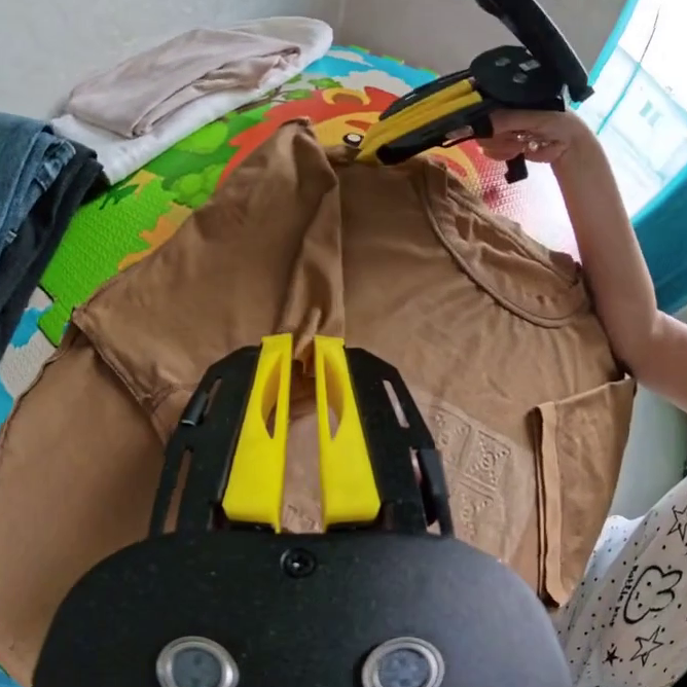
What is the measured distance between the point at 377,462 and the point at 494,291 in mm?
273

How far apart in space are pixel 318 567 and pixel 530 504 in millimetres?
289

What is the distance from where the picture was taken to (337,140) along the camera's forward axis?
13.24 inches

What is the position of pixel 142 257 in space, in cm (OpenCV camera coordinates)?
(-20.3, -8.8, 24.1)

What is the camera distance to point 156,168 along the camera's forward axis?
11.08 inches

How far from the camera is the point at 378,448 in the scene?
0.077m

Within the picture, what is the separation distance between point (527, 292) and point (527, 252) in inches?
2.32

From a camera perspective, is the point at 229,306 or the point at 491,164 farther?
the point at 491,164

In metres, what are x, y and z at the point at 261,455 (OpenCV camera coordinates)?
(-0.021, 0.030, 0.072)

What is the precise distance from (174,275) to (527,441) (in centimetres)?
36.9

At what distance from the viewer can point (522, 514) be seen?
22.5 cm

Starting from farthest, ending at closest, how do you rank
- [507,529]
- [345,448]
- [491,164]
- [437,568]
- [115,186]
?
[491,164]
[115,186]
[507,529]
[345,448]
[437,568]

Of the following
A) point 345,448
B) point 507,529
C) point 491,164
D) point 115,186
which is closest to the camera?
point 345,448

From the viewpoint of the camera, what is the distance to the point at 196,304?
0.228m

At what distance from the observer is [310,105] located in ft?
1.202

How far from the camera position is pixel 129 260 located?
0.776 ft

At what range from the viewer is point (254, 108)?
1.150 ft

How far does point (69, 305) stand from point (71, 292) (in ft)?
0.052

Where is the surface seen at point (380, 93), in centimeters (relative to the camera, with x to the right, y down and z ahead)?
(8.1, -44.8, 40.5)

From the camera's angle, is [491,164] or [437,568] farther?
[491,164]

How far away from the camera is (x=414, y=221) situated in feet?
0.965

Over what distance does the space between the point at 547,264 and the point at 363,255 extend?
251 millimetres

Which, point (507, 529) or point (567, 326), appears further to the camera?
point (567, 326)
